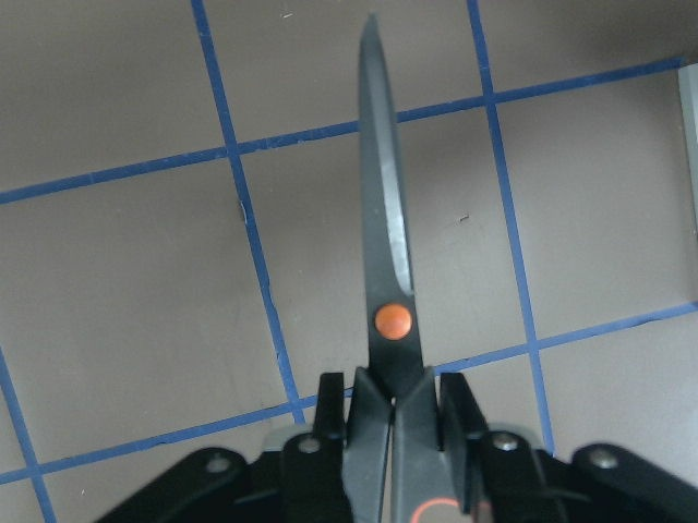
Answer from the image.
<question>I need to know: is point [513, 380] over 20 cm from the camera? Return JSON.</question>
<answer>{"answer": true}</answer>
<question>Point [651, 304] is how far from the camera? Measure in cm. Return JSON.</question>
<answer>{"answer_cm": 50.5}</answer>
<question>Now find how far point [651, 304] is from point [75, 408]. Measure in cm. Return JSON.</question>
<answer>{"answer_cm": 55.4}</answer>
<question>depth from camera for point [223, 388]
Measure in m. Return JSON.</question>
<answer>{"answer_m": 0.458}</answer>
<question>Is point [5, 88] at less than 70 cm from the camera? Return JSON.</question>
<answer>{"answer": true}</answer>
